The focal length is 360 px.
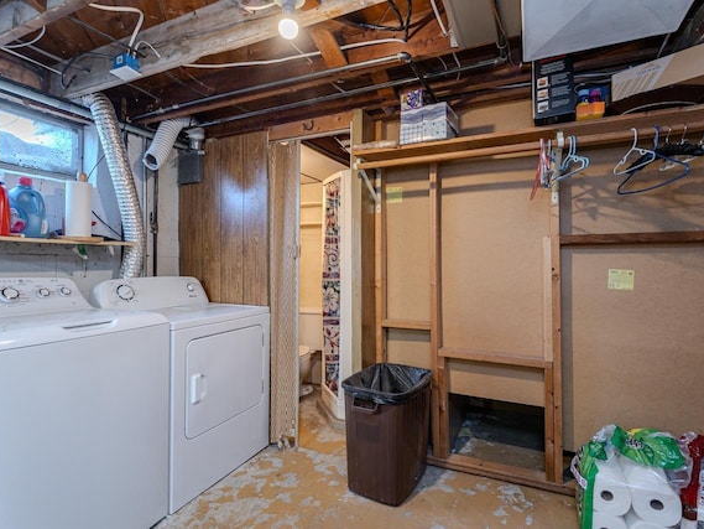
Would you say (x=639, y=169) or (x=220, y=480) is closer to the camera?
(x=639, y=169)

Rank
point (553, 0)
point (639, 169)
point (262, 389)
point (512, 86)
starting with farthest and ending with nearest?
1. point (262, 389)
2. point (512, 86)
3. point (639, 169)
4. point (553, 0)

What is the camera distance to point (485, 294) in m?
2.14

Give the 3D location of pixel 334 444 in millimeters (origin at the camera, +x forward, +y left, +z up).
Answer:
(2500, 114, -1237)

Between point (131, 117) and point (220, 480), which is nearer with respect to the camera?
point (220, 480)

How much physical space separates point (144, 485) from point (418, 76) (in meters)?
2.42

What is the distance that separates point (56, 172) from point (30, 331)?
56.1 inches

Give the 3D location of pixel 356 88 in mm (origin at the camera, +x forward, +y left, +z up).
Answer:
(2272, -36, 1104)

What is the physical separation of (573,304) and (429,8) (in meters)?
1.67

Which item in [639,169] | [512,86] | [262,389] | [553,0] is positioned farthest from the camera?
[262,389]

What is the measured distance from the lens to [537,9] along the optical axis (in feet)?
4.42

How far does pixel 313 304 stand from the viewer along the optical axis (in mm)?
3783

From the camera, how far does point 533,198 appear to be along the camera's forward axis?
2.01 metres

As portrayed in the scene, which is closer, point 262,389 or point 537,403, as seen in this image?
point 537,403

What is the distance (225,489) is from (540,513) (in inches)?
64.8

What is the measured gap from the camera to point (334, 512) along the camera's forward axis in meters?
1.81

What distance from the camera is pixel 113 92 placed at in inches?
98.1

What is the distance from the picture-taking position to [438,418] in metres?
2.20

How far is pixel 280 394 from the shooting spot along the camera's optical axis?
255cm

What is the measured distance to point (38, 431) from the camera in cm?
139

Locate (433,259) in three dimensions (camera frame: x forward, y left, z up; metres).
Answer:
(2.18, -0.50, 0.03)

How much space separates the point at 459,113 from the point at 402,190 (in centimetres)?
58

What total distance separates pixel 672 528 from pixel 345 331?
6.57ft
